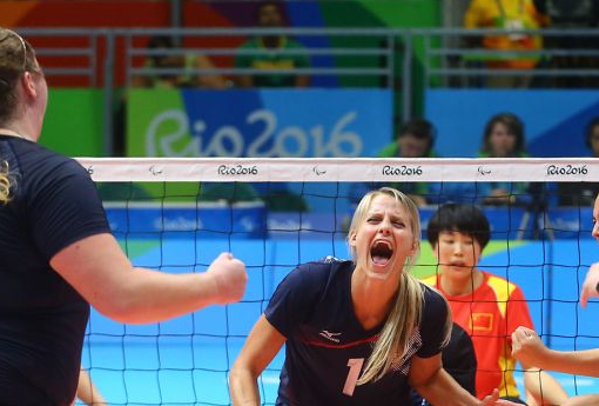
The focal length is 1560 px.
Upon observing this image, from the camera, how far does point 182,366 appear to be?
471 inches

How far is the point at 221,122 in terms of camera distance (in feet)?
43.4

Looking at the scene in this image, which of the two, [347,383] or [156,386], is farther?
[156,386]

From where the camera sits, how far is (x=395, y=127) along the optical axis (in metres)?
13.2

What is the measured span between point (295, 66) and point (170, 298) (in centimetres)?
1050

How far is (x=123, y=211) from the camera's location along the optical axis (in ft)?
40.5

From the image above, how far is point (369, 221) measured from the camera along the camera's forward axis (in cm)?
552

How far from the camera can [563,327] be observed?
10991 millimetres

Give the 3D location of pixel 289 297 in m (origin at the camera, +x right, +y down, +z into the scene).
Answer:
(-0.04, 0.34, 5.64)

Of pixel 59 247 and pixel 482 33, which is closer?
pixel 59 247

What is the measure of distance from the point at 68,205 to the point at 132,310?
306 mm

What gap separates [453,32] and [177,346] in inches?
136

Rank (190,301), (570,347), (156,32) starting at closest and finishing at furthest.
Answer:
(190,301) → (570,347) → (156,32)

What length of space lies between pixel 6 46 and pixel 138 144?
9.38 meters

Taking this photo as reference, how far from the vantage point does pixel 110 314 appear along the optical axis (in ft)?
12.1

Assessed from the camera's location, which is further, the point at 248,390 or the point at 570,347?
the point at 570,347

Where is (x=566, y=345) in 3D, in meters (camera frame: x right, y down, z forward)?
(1.87, 0.99, 10.83)

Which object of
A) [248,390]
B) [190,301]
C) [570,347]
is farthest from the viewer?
[570,347]

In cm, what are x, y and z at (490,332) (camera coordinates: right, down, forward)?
(88, 60, 718)

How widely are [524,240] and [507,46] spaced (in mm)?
3072

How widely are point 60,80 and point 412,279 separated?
33.3ft

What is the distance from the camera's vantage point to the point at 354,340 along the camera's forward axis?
18.6 feet

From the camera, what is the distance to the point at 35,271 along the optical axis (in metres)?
3.87
